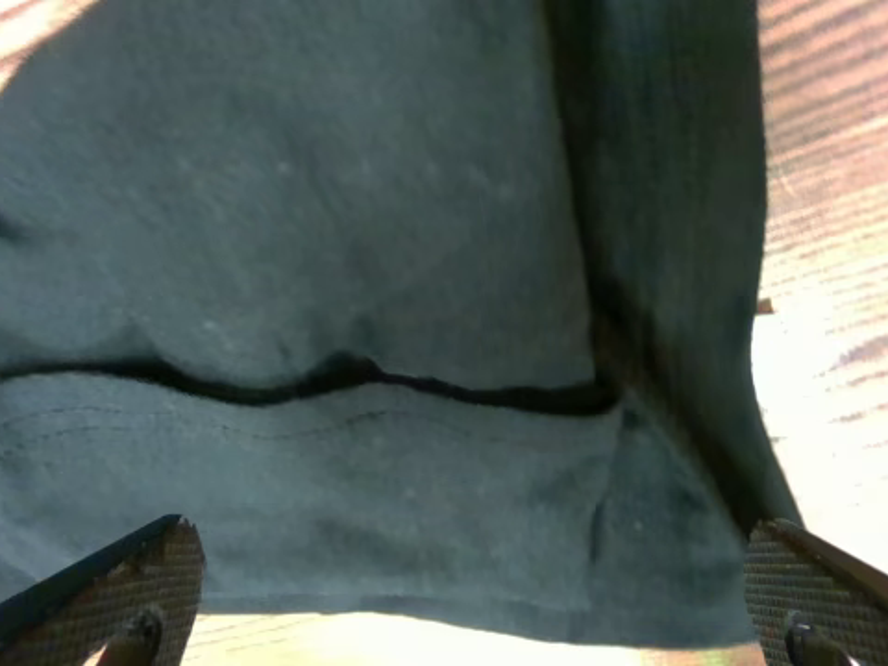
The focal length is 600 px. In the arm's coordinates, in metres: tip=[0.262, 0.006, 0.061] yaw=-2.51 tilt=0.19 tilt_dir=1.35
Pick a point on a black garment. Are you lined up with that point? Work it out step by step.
Black garment: at (258, 243)
Where the gripper would land: (505, 360)
Gap right in the image ≈ -0.057 m
Gap up in the image ≈ 0.026 m
Image right, in the arm's axes = (cos(yaw), sin(yaw)) = (cos(-2.51), sin(-2.51)) = (-0.807, -0.590)
Image up, in the arm's axes = (-sin(yaw), cos(yaw)) = (0.590, -0.807)
Move = gap right × image right + gap up × image up = -0.057 × (-0.807, -0.590) + 0.026 × (0.590, -0.807) = (0.061, 0.013) m
New position = tip + move = (0.262, 0.006) + (0.061, 0.013) = (0.323, 0.019) m
Distance to move = √(0.061² + 0.013²) = 0.062 m
Lined up (within 0.02 m)? 0.062 ≥ 0.02, so no
